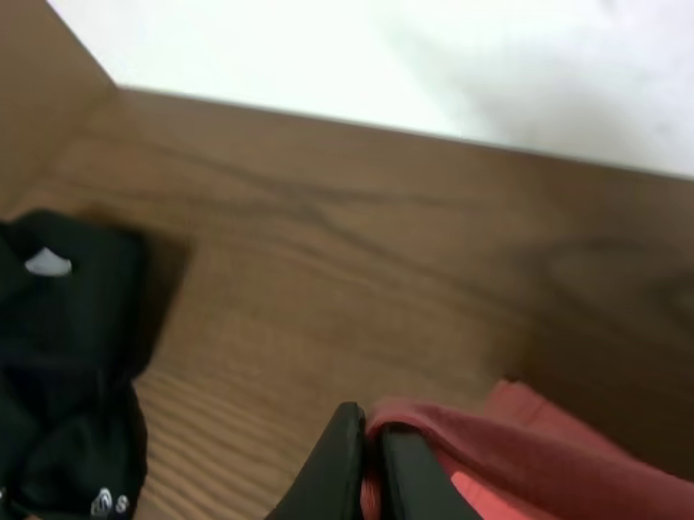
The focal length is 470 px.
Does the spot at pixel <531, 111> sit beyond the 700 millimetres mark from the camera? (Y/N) N
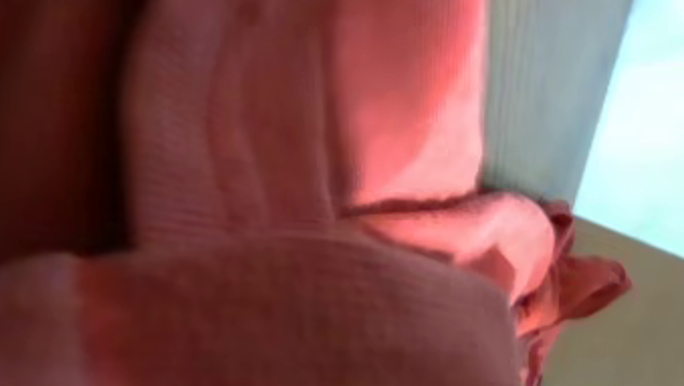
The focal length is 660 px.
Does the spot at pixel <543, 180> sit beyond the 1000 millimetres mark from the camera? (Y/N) N
